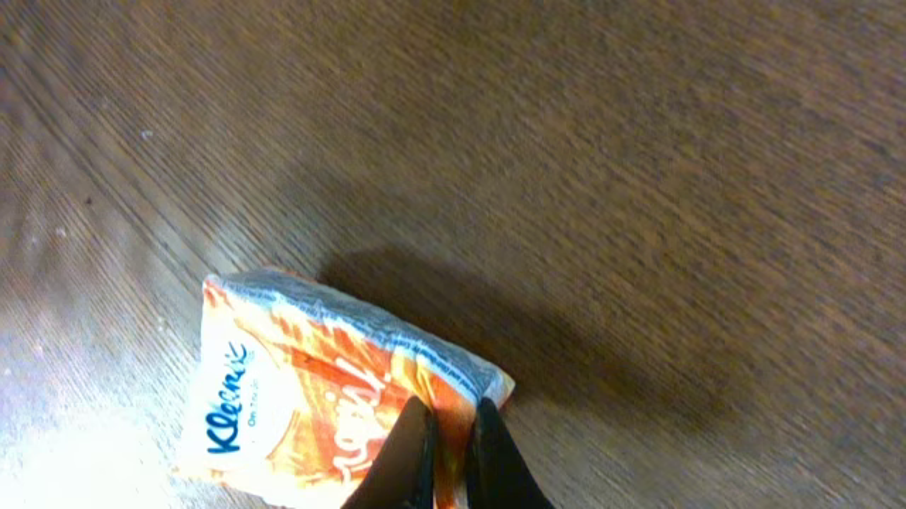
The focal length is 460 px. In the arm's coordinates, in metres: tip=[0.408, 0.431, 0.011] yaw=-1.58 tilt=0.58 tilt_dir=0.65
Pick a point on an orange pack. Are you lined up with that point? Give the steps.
Orange pack: at (316, 365)
Where the gripper would land: (447, 421)
Offset right in the picture ~ -0.031 m
Offset up in the picture ~ 0.009 m
Picture right, in the arm's axes = (cos(yaw), sin(yaw)) = (cos(-1.58), sin(-1.58)) = (-0.009, -1.000)
Picture up, in the arm's axes = (-sin(yaw), cos(yaw)) = (1.000, -0.009)
Move = offset right * picture right + offset up * picture up = -0.031 * (-0.009, -1.000) + 0.009 * (1.000, -0.009) = (0.009, 0.031) m
Goal = tip + move = (0.408, 0.431) + (0.009, 0.031) = (0.417, 0.462) m
Length of the move = sqrt(0.009**2 + 0.031**2) = 0.032 m
Lined up (within 0.02 m)? 0.032 >= 0.02, so no
